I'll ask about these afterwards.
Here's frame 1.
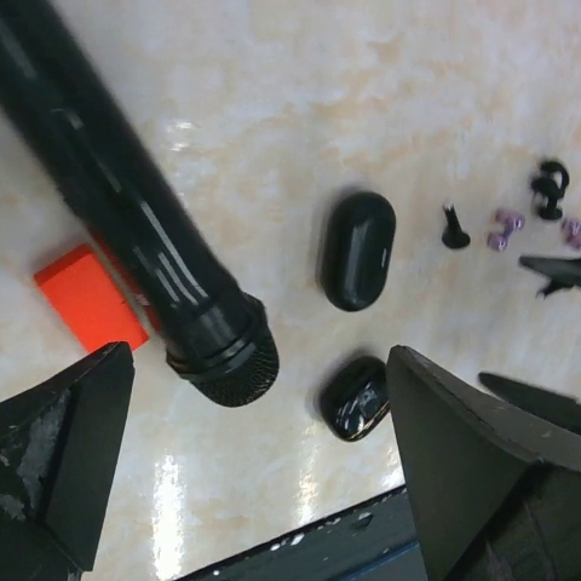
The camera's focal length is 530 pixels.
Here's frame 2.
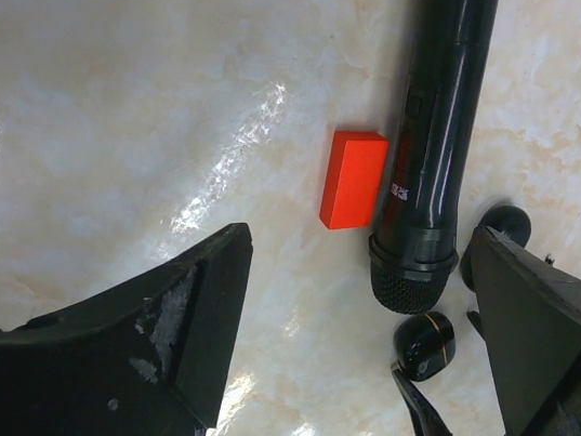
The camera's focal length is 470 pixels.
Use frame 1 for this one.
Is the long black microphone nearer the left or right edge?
Left

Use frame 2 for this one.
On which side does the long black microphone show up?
Right

